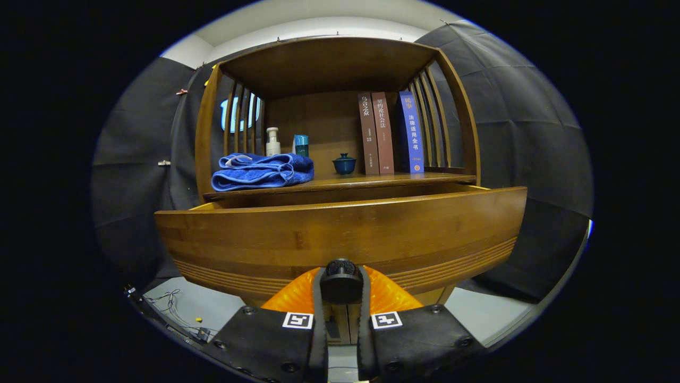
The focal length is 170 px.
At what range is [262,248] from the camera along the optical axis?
139 millimetres

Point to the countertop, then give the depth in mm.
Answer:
(372, 182), 265 mm

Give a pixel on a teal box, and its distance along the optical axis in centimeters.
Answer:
(300, 145), 45.4 centimeters

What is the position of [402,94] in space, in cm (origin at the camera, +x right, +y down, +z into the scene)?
(16.2, -33.0, 37.9)

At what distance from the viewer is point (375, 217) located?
0.138 metres

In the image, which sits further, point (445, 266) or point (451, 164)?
point (451, 164)

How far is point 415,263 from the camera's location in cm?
14.8

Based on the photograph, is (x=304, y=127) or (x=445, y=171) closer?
(x=445, y=171)

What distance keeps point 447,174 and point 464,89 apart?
22.9cm

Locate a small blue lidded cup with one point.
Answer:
[344,164]

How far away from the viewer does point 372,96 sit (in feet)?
1.312

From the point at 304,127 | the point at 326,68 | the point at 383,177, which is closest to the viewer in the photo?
the point at 383,177

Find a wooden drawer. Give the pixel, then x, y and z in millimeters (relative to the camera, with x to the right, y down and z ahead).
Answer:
(340, 234), at (-3, 33, 139)

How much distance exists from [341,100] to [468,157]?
0.487 metres

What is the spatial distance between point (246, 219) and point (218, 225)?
1.45 inches

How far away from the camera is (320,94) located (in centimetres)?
53.5

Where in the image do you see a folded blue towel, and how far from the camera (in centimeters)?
(262, 171), 27.1 centimeters

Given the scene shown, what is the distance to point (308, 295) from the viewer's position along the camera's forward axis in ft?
0.296

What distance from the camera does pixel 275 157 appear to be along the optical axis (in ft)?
0.956

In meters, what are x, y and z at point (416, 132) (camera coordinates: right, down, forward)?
(0.191, -0.201, 0.401)

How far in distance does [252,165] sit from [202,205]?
125 mm

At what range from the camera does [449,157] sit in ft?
1.163

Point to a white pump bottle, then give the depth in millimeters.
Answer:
[272,141], 453 millimeters
